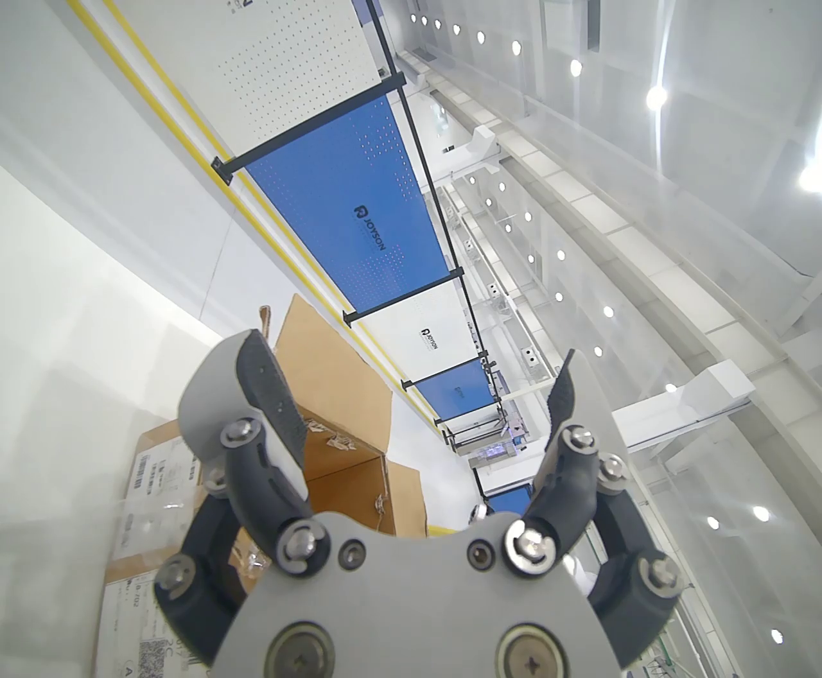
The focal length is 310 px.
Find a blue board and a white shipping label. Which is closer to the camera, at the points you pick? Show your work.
Blue board: pixel (343, 184), depth ~ 197.5 cm
White shipping label: pixel (158, 507), depth ~ 25.8 cm
Compare the depths: 25.8 < 197.5
Closer: white shipping label
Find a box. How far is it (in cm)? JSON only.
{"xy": [343, 401], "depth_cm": 43.2}
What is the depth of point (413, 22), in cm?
919.7
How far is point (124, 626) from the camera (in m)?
0.209
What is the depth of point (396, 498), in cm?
52.0
